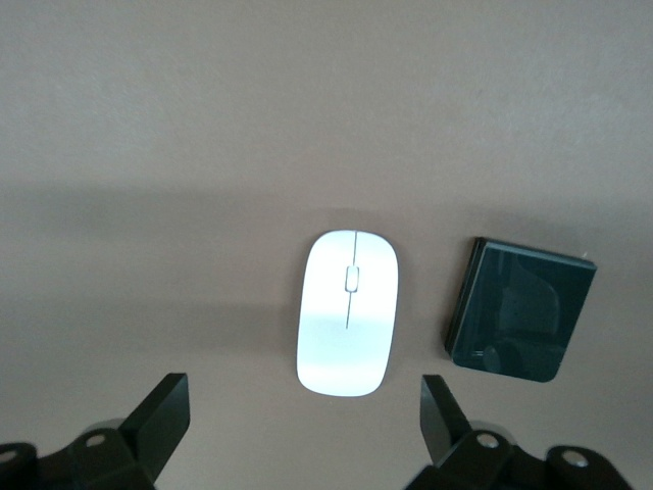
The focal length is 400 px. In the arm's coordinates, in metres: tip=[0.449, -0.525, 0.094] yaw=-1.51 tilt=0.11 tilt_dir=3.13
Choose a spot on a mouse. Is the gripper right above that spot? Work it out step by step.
Mouse: pixel (348, 310)
Spot straight below the gripper: (313, 328)
Gap right in the picture ≈ 0.021 m
Gap up in the picture ≈ 0.011 m
Picture right, in the arm's axes = (cos(yaw), sin(yaw)) = (cos(-1.51), sin(-1.51)) = (0.061, -0.998)
Picture up, in the arm's axes = (-sin(yaw), cos(yaw)) = (0.998, 0.061)
Move = gap right · picture right + gap up · picture up = 0.021 · (0.061, -0.998) + 0.011 · (0.998, 0.061) = (0.012, -0.020) m
Target = tip + move = (0.449, -0.525) + (0.012, -0.020) = (0.461, -0.545) m
Length of the move = √(0.012² + (-0.020)²) = 0.023 m
Lined up (within 0.02 m)? 0.023 ≥ 0.02, so no
